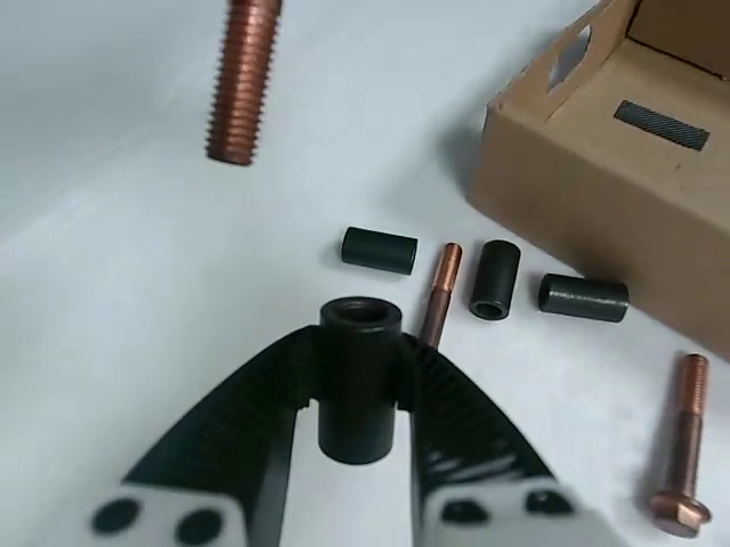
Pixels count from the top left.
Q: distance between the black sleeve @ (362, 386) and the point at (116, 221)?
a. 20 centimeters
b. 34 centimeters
a
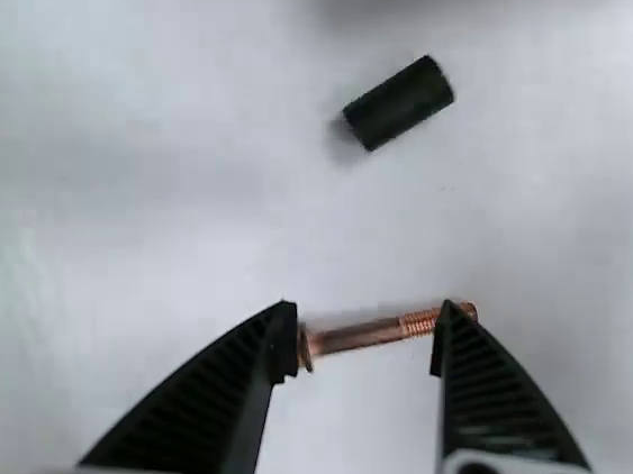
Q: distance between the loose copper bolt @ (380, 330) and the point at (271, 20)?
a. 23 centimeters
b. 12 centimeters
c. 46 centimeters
b
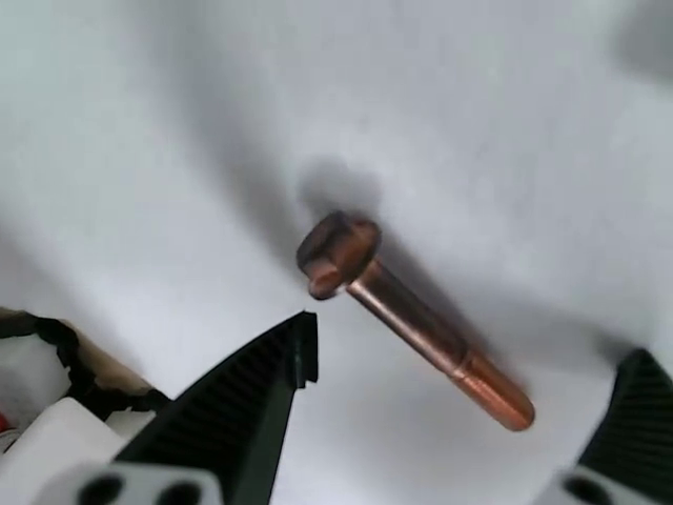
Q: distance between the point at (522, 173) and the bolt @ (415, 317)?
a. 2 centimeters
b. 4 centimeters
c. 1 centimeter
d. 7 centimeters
b
